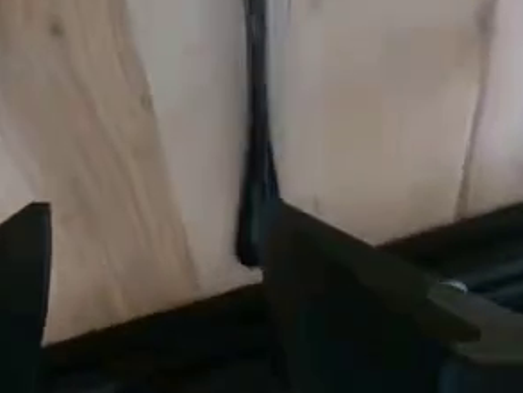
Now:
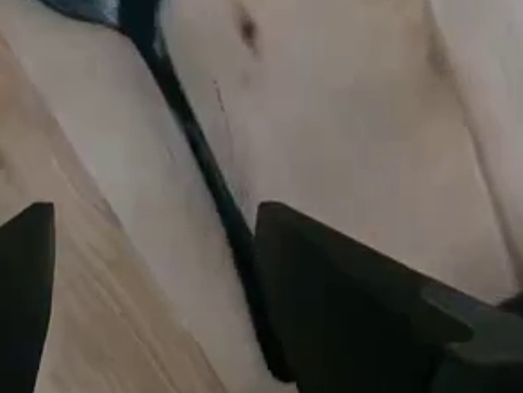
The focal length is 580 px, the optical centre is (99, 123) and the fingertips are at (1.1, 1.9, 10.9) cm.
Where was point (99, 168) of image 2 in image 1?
[151, 59]
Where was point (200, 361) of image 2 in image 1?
[182, 245]
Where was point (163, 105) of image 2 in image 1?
[240, 6]
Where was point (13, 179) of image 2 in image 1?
[65, 49]
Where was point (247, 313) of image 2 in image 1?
[236, 205]
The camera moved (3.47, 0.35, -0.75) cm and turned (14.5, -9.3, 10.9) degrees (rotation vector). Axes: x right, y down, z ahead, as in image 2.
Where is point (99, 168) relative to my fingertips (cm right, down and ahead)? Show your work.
Match in image 1: (151, 59)
Lens distortion: small
With the camera's turn undone = (151, 59) rotated by (-14.5, 9.3, -10.9) degrees = (249, 188)
Disparity in x = 249 - 99 = 150 px
Pixels from centre = 249 - 99 = 150 px
Depth = (focal length · move right - pixels from centre · move ahead) / disparity = (580 · 3.47 - 150 · (-0.75)) / 150 = (2012.6 - (-112.5)) / 150 = 2125.1 / 150 = 14.2 cm
Right of the camera = (x - centre x) · depth / focal length = (99 - 99) · 14.2 / 580 = 0.0 cm
Down from the camera = (y - centre y) · depth / focal length = (168 - 123) · 14.2 / 580 = 1.1 cm
Offset = (right, down, depth) - fingertips = (0.0, 1.1, 14.2) - (1.1, 1.9, 10.9) = (-1.1, -0.8, 3.3) cm
Is that point where the fingertips would close? no
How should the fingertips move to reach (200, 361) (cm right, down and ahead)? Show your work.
Match in image 1: (182, 245)
Lens distortion: small
With the camera's turn undone = (182, 245) rotated by (-14.5, 9.3, -10.9) degrees = (334, 388)
Disparity in x = 334 - 200 = 134 px
Pixels from centre = 334 - 99 = 235 px
Depth = (focal length · move right - pixels from centre · move ahead) / disparity = (580 · 3.47 - 235 · (-0.75)) / 134 = (2012.6 - (-176.25)) / 134 = 2188.85 / 134 = 16.3 cm
Right of the camera = (x - centre x) · depth / focal length = (200 - 99) · 16.3 / 580 = 2.8 cm
Down from the camera = (y - centre y) · depth / focal length = (361 - 123) · 16.3 / 580 = 6.7 cm
Offset = (right, down, depth) - fingertips = (2.8, 6.7, 16.3) - (1.1, 1.9, 10.9) = (1.7, 4.8, 5.4) cm
Is that point where the fingertips would close? no
